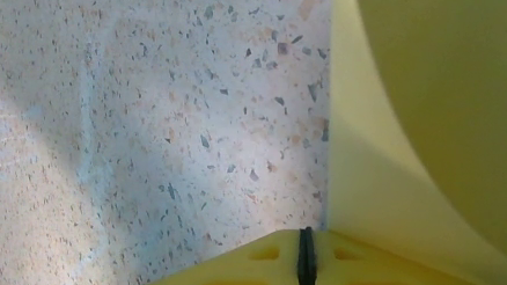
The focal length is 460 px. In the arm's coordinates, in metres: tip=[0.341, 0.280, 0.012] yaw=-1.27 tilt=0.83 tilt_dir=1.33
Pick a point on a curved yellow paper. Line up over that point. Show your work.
Curved yellow paper: at (500, 28)
Spot straight below the gripper: (314, 249)
Error right in the picture: about 0.038 m
Error up in the picture: about 0.045 m
Picture right, in the arm's axes = (cos(yaw), sin(yaw)) = (cos(-1.27), sin(-1.27)) = (0.296, -0.955)
Picture up, in the arm's axes = (-sin(yaw), cos(yaw)) = (0.955, 0.296)
Move = error right * picture right + error up * picture up = 0.038 * (0.296, -0.955) + 0.045 * (0.955, 0.296) = (0.054, -0.023) m
Goal = tip + move = (0.341, 0.280) + (0.054, -0.023) = (0.395, 0.257) m
Length of the move = sqrt(0.054^2 + (-0.023)^2) = 0.059 m
Already lined up (within 0.02 m)? 0.059 >= 0.02, so no
